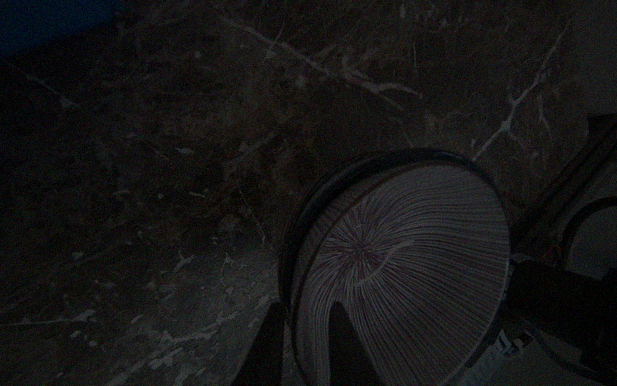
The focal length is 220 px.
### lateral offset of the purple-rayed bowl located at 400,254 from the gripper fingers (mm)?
63 to the right

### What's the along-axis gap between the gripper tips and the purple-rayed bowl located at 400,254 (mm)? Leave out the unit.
47

